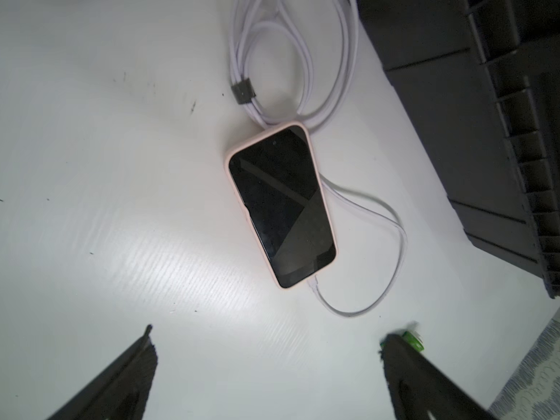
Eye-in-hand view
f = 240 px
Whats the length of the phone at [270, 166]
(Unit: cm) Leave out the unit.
14.0
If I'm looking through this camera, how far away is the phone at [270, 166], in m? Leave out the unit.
0.205
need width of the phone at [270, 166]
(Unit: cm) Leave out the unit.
7.5
